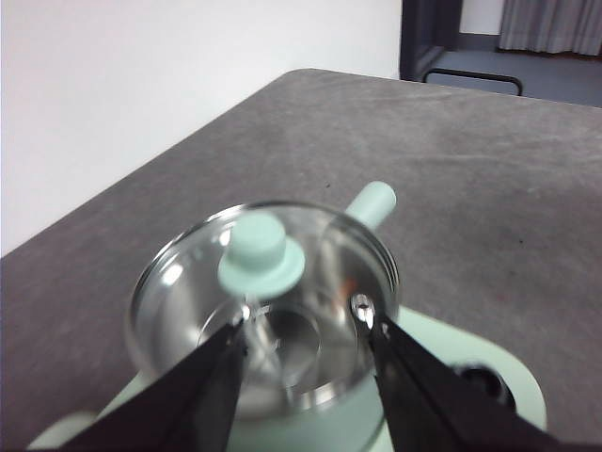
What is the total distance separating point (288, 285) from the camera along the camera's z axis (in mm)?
231

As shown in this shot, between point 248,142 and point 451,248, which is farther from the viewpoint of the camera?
point 248,142

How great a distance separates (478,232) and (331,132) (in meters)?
0.303

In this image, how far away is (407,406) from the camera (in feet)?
0.293

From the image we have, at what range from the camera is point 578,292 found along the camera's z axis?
41.1 cm

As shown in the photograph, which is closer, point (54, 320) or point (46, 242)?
point (54, 320)

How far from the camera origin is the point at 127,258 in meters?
0.496

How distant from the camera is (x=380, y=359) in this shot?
10.7cm

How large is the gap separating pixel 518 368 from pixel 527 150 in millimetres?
408

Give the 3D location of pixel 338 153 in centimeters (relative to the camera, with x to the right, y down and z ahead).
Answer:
(4.5, -10.9, 63.9)

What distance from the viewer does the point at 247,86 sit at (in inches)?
32.01

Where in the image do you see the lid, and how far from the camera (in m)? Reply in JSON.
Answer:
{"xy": [262, 252], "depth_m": 0.226}

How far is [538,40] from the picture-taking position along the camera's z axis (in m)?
2.788

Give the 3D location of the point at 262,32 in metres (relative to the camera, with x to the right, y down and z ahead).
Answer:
(-0.085, -0.365, 0.807)

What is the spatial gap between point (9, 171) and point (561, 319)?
60.6cm

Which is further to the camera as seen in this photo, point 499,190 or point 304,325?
point 499,190

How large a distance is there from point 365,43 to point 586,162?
0.774 meters

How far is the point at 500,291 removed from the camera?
0.419 metres
